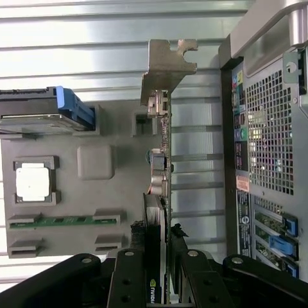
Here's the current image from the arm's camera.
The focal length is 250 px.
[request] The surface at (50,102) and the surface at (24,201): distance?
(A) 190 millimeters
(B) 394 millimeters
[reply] A
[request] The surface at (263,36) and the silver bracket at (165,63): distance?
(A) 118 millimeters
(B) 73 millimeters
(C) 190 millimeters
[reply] C
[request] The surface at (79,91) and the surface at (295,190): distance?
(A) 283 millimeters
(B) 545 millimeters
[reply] A
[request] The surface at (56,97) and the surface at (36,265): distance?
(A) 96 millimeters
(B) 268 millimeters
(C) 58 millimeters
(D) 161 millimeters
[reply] B
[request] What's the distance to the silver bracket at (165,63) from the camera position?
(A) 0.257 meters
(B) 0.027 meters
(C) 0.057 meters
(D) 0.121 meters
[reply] D
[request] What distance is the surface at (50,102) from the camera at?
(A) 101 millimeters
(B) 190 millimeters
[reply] B
